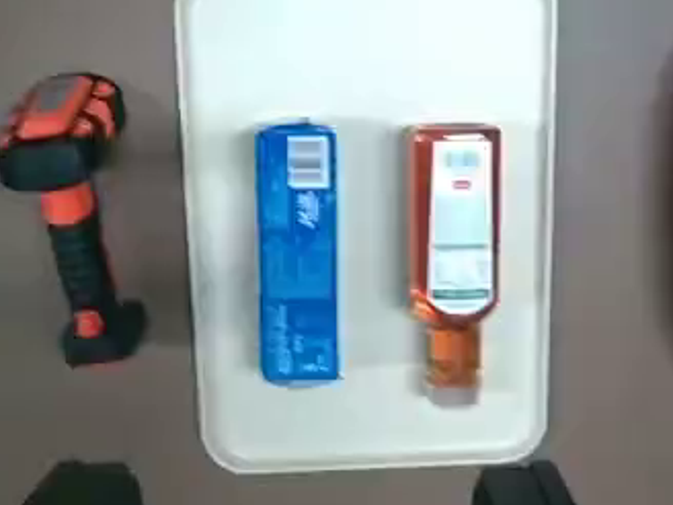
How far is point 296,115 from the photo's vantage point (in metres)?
0.567

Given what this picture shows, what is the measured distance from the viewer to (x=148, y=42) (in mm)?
555

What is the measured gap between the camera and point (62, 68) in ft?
1.832

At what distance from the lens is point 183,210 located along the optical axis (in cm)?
58.2

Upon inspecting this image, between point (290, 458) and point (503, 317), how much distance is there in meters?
0.200

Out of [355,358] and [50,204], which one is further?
[355,358]

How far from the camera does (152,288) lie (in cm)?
59.5

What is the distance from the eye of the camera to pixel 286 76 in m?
0.560

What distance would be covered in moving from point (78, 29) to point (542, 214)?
35.7 cm

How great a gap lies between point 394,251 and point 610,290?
168mm

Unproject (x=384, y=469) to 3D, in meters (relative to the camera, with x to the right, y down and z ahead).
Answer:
(0.038, 0.171, 0.630)

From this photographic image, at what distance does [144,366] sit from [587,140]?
372mm

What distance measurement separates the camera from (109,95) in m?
0.537

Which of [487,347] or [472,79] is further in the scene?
[487,347]

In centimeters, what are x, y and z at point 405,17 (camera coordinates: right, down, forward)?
(4.8, -16.5, 55.1)

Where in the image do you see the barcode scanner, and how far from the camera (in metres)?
(70, 206), 0.495 metres

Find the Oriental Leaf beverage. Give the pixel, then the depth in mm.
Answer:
(452, 255), 529 mm

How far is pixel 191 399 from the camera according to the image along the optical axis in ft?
2.019

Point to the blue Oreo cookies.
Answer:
(298, 247)
